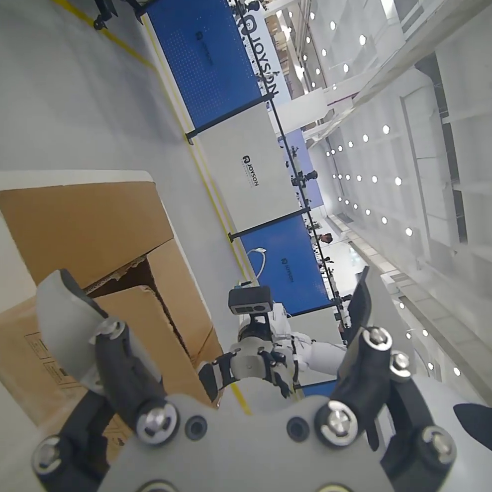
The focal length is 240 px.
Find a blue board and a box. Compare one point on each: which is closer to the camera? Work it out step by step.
Blue board: pixel (195, 27), depth ≈ 254.0 cm
Box: pixel (111, 235), depth ≈ 32.6 cm
Depths: 32.6 < 254.0
Closer to the camera: box
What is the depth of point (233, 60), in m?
2.584
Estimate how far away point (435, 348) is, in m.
5.250
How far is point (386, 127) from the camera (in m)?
5.683
